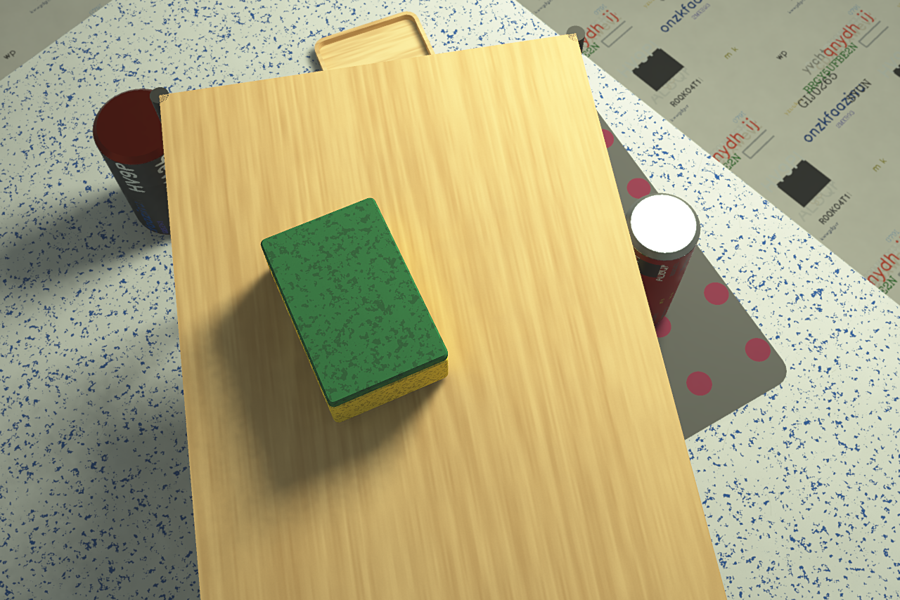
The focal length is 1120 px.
Query: What's the camera depth reading for the sponge at (x=356, y=309), in centimeters?
Result: 56.0
Query: Let me know the depth of the can at (x=662, y=245). Answer in centimeters.
Result: 77.0
Query: Point (x=129, y=84) closer than 70cm to the lens?
Result: Nope
Query: Depth-wise, which is further back, point (x=106, y=149) or point (x=268, y=329)?
Result: point (x=106, y=149)
